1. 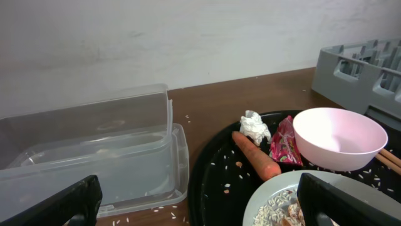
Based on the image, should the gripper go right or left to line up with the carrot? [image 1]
right
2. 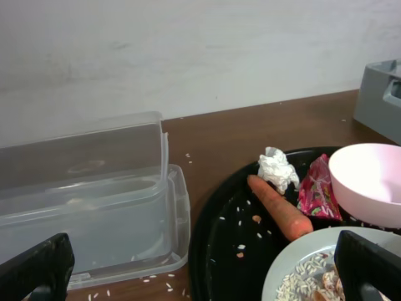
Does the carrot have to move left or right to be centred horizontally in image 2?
left
